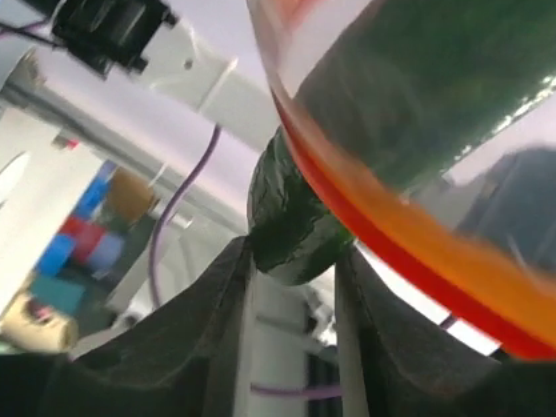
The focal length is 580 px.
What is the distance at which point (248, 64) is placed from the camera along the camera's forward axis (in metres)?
0.815

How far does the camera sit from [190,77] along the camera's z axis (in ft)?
1.580

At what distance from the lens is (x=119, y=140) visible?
88.0 cm

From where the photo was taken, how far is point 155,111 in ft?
2.777

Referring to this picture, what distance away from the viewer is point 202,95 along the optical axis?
486 millimetres

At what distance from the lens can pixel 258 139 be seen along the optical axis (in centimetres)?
49.8

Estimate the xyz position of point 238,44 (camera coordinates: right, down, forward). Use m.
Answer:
(-0.055, -0.231, 0.803)

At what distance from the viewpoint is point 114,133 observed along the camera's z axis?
0.876 meters

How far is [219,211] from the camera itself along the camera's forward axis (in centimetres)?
88.9

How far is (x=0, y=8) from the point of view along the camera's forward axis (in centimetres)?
55.0
